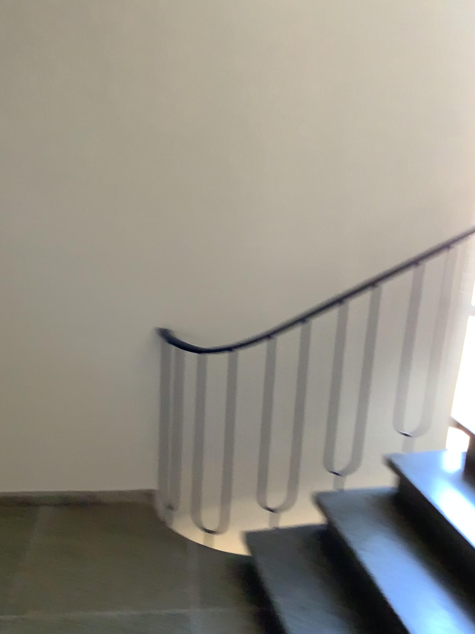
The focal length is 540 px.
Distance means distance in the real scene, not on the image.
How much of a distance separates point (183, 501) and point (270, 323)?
1.02 meters

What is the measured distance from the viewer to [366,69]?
2.30 metres

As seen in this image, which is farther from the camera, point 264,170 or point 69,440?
point 69,440

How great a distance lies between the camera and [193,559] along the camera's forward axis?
2317 millimetres

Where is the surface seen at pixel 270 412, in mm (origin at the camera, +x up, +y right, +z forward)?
(-471, 162, 2688)

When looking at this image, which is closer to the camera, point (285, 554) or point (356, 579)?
point (356, 579)

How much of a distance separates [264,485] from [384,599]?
1.02 m

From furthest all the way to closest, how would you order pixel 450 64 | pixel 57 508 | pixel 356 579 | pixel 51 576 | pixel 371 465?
pixel 371 465 > pixel 57 508 > pixel 450 64 > pixel 51 576 > pixel 356 579

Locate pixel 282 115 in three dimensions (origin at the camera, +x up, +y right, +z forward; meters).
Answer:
(0.87, 0.20, 2.31)

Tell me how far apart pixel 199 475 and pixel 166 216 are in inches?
51.1

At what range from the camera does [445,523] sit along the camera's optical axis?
202 centimetres

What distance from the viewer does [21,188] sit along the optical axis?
226cm

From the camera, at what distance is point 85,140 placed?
2239mm

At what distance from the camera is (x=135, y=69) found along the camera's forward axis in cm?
219

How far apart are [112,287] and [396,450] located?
167cm

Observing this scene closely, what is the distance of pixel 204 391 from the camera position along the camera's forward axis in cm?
261

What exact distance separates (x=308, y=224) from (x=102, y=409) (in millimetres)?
1298

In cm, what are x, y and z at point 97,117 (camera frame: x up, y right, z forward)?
(82, -58, 222)

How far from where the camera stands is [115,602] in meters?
2.05

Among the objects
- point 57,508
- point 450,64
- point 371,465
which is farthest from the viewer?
point 371,465

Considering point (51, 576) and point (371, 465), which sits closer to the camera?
point (51, 576)

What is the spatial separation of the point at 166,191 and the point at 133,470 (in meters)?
1.36

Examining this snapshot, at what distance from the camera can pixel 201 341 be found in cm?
254
